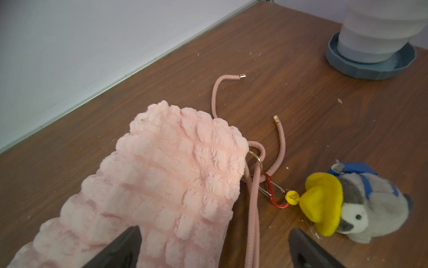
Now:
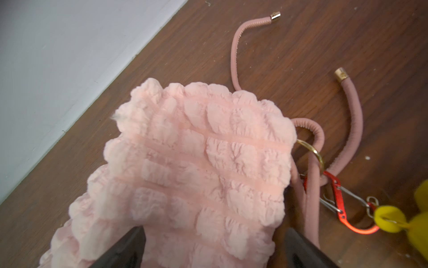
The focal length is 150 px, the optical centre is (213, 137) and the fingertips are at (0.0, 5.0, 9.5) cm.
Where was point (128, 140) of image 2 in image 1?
[148, 135]
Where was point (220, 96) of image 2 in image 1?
[205, 119]
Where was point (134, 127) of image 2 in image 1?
[153, 128]
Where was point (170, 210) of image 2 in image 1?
[167, 186]
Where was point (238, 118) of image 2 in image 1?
[216, 133]
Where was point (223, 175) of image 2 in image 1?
[203, 169]
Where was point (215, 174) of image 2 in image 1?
[198, 169]
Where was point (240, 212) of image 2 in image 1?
[213, 191]
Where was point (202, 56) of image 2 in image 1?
[190, 89]
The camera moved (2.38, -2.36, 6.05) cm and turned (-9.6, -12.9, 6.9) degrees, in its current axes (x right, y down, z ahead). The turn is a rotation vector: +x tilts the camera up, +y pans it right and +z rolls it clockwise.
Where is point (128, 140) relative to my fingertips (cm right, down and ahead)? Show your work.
Same point in image 1: (148, 135)
Lens distortion: small
With the camera's turn undone = (148, 135) rotated by (9.6, 12.9, -6.9) degrees = (183, 116)
Disparity in x = 183 - 128 = 55 px
Pixels from centre = 183 - 213 = -30 px
Depth = (focal length * move right - pixels from centre * move ahead) / disparity = (150 * 2.38 - (-30) * 6.05) / 55 = (357 - (-181.5)) / 55 = 538.5 / 55 = 9.8 cm
Right of the camera = (x - centre x) * depth / focal length = (128 - 213) * 9.8 / 150 = -5.6 cm
Down from the camera = (y - centre y) * depth / focal length = (140 - 137) * 9.8 / 150 = 0.2 cm
From the fingertips = (right, down, depth) - fingertips = (-5.6, 0.2, 9.8) - (0.0, 5.0, 9.5) = (-5.6, -4.8, 0.3) cm
Would the fingertips close on that exact spot? no
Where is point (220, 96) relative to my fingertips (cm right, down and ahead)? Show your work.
Same point in image 1: (205, 119)
Lens distortion: small, but non-square pixels can throw off triangulation
Estimated depth ~ 12.1 cm
Right of the camera ~ 0.5 cm
Down from the camera ~ -3.1 cm
From the fingertips = (right, down, depth) - fingertips = (0.5, -3.1, 12.1) - (0.0, 5.0, 9.5) = (0.5, -8.1, 2.6) cm
Would the fingertips close on that exact spot? no
